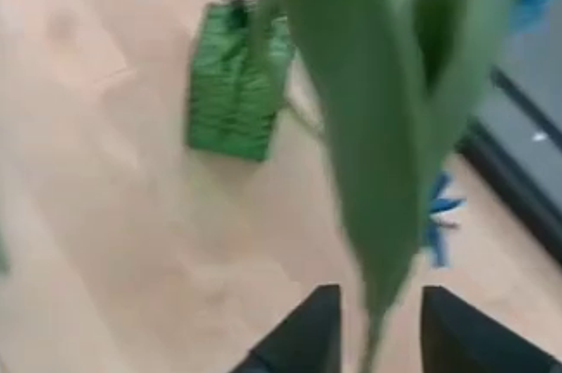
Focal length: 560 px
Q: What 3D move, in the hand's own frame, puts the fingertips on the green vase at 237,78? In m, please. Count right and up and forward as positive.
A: [-0.060, 0.016, 0.201]
